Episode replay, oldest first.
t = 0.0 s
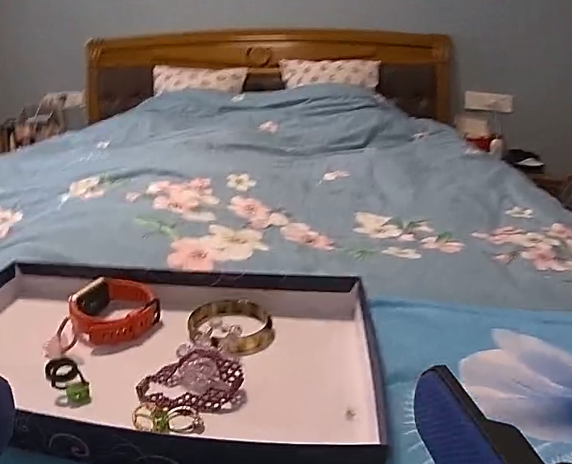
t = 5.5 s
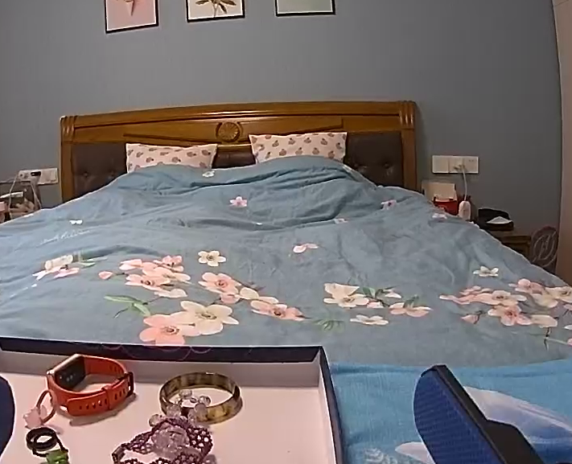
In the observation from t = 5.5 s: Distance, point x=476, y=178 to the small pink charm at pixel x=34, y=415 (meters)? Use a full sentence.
Measured in 3D, the distance from point x=476, y=178 to the small pink charm at pixel x=34, y=415 is 2.46 m.

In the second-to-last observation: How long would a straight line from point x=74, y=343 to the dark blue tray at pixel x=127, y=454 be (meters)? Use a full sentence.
As the crow flies, point x=74, y=343 to the dark blue tray at pixel x=127, y=454 is 0.14 m.

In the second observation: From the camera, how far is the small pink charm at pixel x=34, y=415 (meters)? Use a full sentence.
The camera sees the small pink charm at pixel x=34, y=415 at a depth of 0.31 m.

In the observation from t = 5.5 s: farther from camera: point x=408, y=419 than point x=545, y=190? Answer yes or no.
No

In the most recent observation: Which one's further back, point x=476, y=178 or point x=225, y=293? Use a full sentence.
Between point x=476, y=178 and point x=225, y=293, the more distant from the lens is point x=476, y=178.

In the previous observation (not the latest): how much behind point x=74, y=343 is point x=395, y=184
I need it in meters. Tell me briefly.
Relative to point x=74, y=343, point x=395, y=184 is further back by 0.84 m.

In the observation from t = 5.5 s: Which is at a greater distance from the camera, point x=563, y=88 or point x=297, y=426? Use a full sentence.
Seen from the camera, of point x=563, y=88 and point x=297, y=426 the further one is point x=563, y=88.

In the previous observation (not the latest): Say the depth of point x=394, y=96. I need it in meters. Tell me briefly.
Looking through the camera, point x=394, y=96 is about 2.16 m away.

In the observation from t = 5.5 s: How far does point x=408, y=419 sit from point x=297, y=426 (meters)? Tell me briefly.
Straight-line distance, point x=297, y=426 to point x=408, y=419: 0.08 m.

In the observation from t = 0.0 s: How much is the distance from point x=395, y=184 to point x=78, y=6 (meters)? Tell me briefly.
As the crow flies, point x=395, y=184 to point x=78, y=6 is 2.08 m.

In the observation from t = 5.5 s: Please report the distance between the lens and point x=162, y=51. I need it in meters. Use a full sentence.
From where the picture was taken, point x=162, y=51 is about 2.36 m away.

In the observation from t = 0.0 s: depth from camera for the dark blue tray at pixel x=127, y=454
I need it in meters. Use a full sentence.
Along the camera's viewing axis, the dark blue tray at pixel x=127, y=454 is 0.21 m out.

